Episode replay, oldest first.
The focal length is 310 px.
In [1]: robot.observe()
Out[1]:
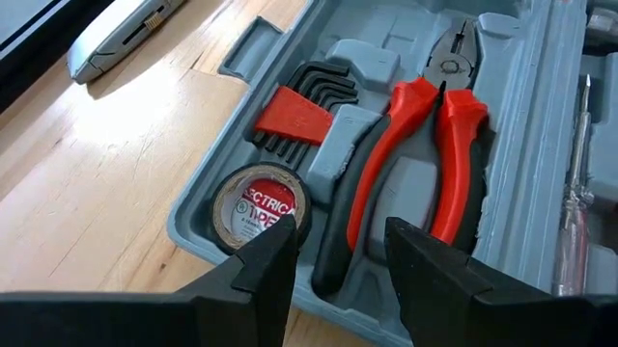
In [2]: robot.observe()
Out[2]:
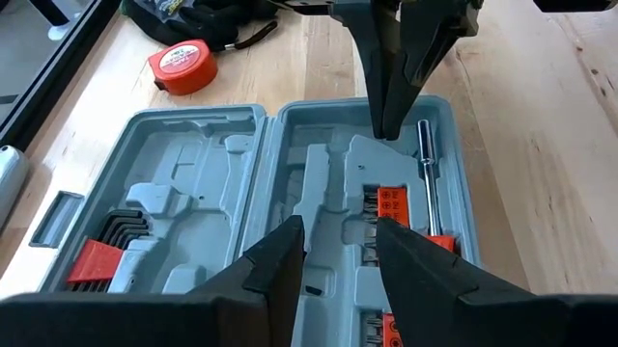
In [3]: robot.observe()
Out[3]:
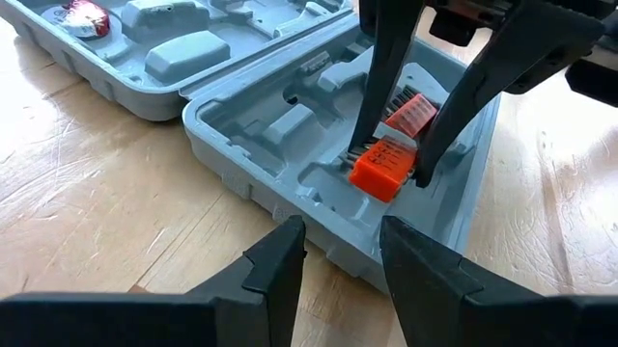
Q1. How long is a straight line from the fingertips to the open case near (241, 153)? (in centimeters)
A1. About 5 centimeters

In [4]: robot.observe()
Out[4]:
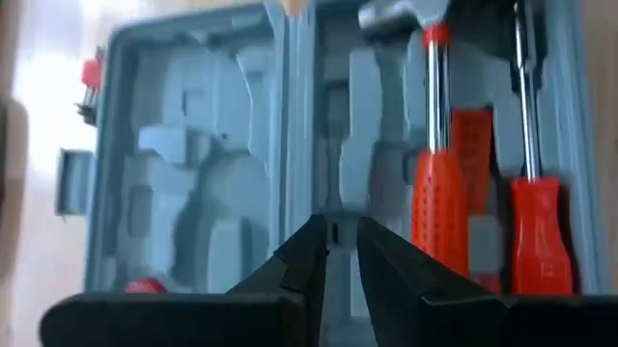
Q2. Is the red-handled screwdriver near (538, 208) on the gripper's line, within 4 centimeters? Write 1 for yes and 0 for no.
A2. 0

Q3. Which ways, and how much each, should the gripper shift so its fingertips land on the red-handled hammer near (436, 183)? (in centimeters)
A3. Right: 4 centimeters; up: 1 centimeter; forward: 3 centimeters

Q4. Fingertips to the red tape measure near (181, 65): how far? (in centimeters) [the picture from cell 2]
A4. About 26 centimeters

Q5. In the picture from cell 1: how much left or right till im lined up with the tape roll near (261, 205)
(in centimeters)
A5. Left: 3 centimeters

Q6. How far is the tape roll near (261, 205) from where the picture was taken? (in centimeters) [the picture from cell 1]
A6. About 14 centimeters

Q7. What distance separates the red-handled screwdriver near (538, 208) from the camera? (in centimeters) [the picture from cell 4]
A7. About 13 centimeters

